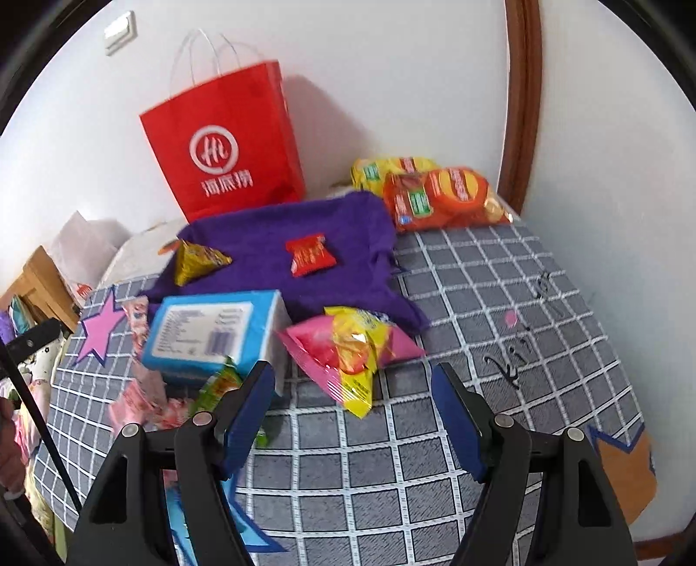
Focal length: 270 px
Could you estimate how far point (323, 463) is from the camera in cm? Return JSON.
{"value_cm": 19.4}

Note to self: check how much farther point (370, 308) is from the camera than point (391, 466). Give it in cm. Return JSON.
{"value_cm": 7.8}

How far from the camera would you say point (534, 146) is in cm? Return JSON.
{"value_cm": 41.5}

Point (422, 490) vs point (458, 389), which is nearer the lens? Return JSON.
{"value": "point (458, 389)"}

What's the distance to point (430, 481) from the camera position in cm? Return JSON.
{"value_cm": 17.2}

